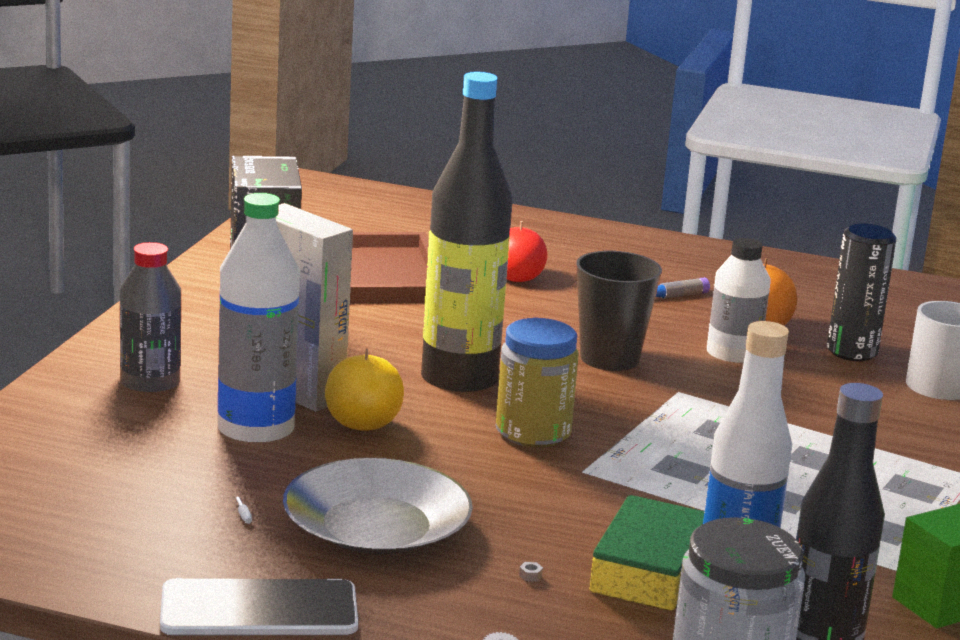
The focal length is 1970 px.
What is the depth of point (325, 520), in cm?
163.2
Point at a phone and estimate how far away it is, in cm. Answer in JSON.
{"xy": [258, 607], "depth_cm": 149.2}
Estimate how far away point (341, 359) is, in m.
1.832
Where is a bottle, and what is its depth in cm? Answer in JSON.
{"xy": [150, 323], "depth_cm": 181.6}
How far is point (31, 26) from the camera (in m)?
5.091
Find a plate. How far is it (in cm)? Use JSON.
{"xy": [377, 504], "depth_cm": 166.3}
